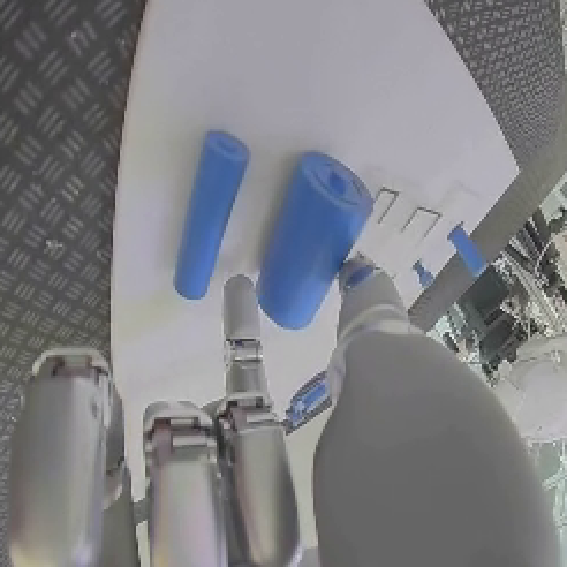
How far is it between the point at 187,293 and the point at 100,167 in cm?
4.8

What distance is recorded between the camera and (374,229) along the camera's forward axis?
0.173 metres

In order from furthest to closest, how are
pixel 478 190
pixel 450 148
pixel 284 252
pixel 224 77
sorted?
pixel 478 190 > pixel 450 148 > pixel 284 252 > pixel 224 77

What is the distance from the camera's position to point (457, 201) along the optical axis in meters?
0.251

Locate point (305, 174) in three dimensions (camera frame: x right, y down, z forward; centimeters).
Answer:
(0.8, -3.2, 11.3)

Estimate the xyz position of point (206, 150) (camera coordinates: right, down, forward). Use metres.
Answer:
(-0.024, -0.033, 0.093)

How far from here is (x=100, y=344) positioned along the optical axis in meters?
0.129

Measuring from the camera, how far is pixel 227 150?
0.093 metres

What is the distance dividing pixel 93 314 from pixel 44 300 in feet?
0.073

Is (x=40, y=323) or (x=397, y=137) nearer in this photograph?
(x=40, y=323)

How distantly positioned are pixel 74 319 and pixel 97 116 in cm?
6.9

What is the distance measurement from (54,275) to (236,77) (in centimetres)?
8.1

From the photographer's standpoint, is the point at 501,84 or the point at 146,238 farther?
the point at 501,84

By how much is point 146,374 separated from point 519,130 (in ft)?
1.119

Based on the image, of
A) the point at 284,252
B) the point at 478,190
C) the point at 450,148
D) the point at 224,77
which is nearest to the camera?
the point at 224,77

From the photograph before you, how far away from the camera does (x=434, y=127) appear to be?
16.1cm

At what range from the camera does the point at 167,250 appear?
11.9 centimetres

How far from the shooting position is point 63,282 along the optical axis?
10.1 centimetres

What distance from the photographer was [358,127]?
132mm

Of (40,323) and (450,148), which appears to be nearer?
(40,323)

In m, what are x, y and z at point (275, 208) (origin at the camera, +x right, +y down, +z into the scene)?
(-0.004, -0.027, 0.138)

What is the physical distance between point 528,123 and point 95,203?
340mm

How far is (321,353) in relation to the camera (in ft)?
1.028
